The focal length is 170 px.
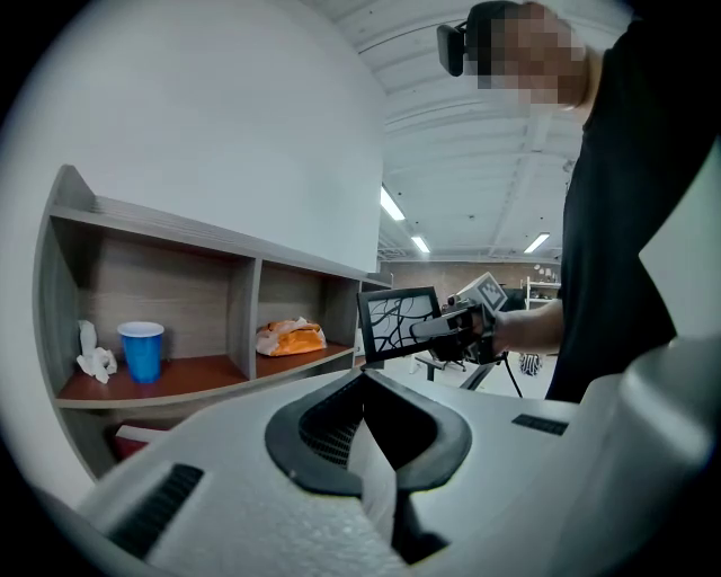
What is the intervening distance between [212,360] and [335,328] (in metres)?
0.351

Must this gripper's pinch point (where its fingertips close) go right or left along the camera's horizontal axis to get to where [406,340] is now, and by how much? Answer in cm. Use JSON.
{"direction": "right", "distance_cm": 6.9}

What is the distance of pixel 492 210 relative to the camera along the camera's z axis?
258.0 centimetres

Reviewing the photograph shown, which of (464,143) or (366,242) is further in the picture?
(464,143)

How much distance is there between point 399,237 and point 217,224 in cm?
468.8

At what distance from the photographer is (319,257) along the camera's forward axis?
53.1cm

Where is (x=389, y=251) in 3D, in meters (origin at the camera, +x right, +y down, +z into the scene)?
(0.915, -1.101, 5.232)

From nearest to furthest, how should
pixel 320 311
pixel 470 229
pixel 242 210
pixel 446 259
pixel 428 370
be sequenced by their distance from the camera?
1. pixel 242 210
2. pixel 320 311
3. pixel 428 370
4. pixel 470 229
5. pixel 446 259

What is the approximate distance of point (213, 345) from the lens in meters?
0.282

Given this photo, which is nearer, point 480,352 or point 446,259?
point 480,352

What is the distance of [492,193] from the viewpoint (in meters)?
2.152

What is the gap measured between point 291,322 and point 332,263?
27.3cm

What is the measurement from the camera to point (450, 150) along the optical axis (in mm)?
1587

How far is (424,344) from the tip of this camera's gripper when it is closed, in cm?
20.0

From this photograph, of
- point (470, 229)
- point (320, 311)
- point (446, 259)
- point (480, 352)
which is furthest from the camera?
point (446, 259)

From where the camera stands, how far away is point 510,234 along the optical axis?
318.9 centimetres

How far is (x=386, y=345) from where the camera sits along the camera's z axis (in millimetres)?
265

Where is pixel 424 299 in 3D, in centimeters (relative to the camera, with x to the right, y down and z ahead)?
(11.9, 2.3, 30.3)

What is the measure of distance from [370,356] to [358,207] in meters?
0.650

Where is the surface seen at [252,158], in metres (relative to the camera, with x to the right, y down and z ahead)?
(-0.260, -0.312, 0.313)

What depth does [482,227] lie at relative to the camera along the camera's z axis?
10.610 feet

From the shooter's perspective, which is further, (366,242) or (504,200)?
(504,200)

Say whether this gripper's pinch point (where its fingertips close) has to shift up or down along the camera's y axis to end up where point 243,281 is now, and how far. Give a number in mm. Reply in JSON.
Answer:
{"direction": "up", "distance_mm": 63}

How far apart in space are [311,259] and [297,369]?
0.309 metres

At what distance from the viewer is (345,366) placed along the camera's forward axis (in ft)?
1.656

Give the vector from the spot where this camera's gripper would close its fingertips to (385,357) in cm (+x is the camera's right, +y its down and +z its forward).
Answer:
(3.3, 6.0, 14.7)

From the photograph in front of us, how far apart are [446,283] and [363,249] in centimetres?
476.7
